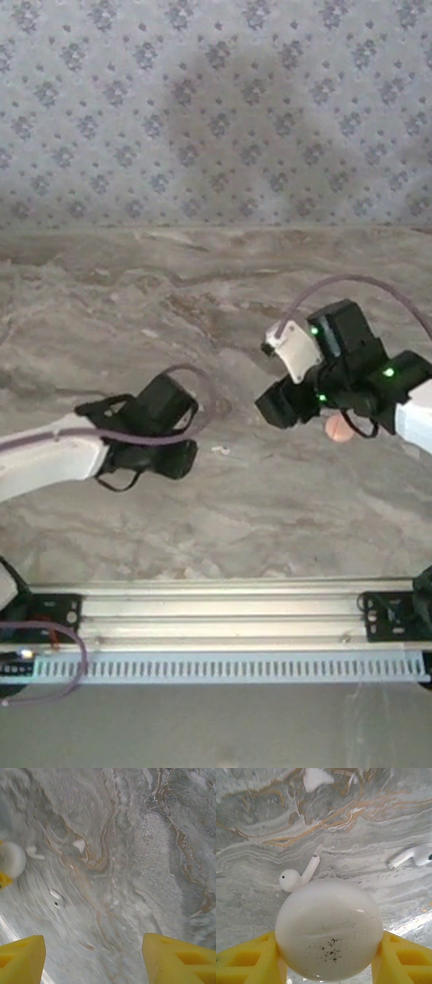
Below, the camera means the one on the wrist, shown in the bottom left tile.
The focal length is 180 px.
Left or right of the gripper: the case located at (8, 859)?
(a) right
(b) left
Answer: (b)
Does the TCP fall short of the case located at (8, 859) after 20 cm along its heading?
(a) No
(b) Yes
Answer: (a)
